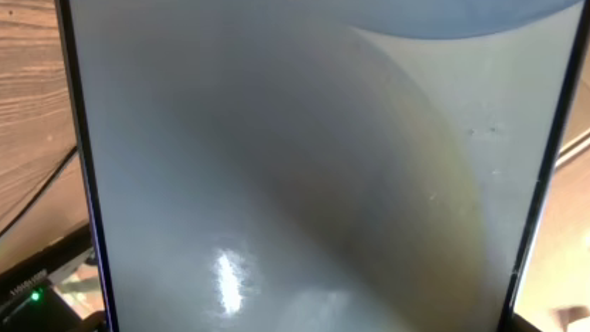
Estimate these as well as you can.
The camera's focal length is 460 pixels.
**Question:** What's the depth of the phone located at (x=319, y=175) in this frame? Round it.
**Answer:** 7 centimetres

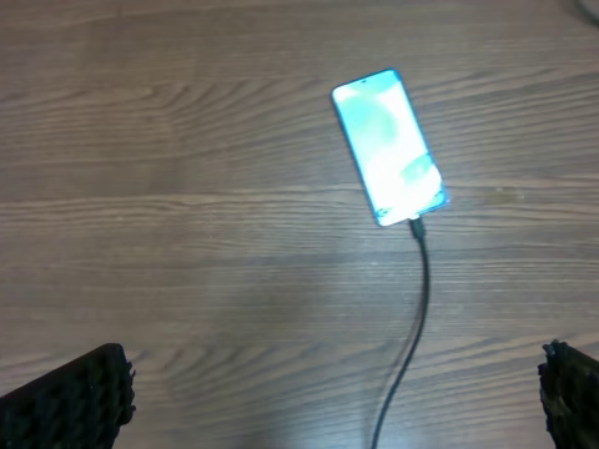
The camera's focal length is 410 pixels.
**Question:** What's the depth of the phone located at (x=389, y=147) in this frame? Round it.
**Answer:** 42 centimetres

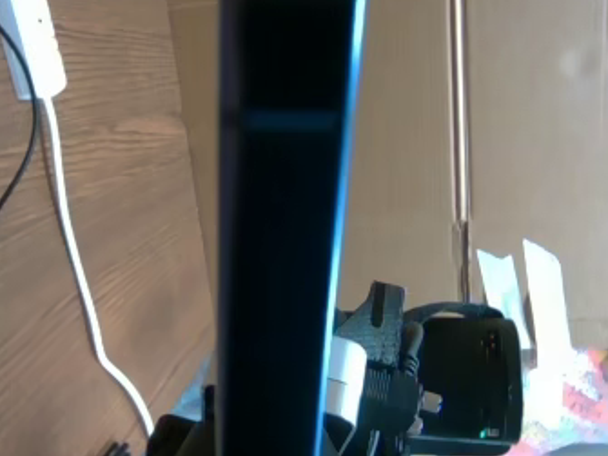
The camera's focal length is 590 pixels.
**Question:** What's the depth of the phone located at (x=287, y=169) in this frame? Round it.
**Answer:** 4 centimetres

